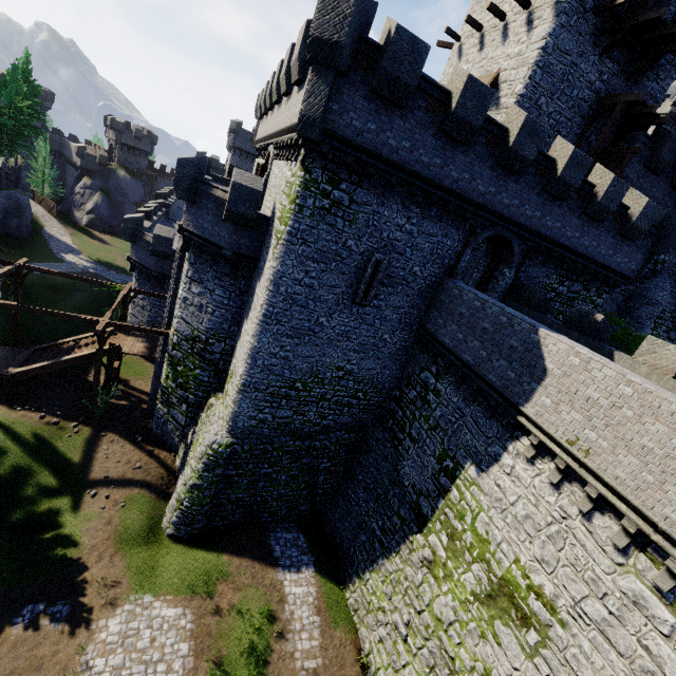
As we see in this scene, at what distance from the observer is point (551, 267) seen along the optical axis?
59.1ft

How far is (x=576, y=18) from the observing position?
17000mm

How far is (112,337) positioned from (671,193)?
122ft

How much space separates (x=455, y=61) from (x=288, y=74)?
1553cm

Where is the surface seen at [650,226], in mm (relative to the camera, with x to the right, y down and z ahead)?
(16016, -5718, 17344)

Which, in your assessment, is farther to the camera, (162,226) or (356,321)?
(162,226)

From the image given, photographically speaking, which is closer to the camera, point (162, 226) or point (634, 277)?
point (634, 277)

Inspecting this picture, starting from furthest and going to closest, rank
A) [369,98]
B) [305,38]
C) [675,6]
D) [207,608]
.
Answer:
[675,6] → [207,608] → [305,38] → [369,98]

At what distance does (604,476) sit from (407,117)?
12.8 metres

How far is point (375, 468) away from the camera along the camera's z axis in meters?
18.2

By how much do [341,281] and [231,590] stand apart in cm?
1489

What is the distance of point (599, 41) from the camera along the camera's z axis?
17.7m

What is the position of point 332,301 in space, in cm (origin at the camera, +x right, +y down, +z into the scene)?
(-26, -163, 1510)

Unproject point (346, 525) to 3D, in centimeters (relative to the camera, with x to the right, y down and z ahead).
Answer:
(49, 1023, 1844)

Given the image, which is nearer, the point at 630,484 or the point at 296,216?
the point at 630,484

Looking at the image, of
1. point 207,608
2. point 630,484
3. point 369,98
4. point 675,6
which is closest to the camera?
point 630,484

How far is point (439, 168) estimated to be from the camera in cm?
1330

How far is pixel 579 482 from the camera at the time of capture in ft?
32.0

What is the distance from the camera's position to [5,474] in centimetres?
1675

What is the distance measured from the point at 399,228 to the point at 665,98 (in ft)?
233

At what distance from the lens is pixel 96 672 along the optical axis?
1189cm

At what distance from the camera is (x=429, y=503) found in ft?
48.4

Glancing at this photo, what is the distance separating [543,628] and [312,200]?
15.7 metres
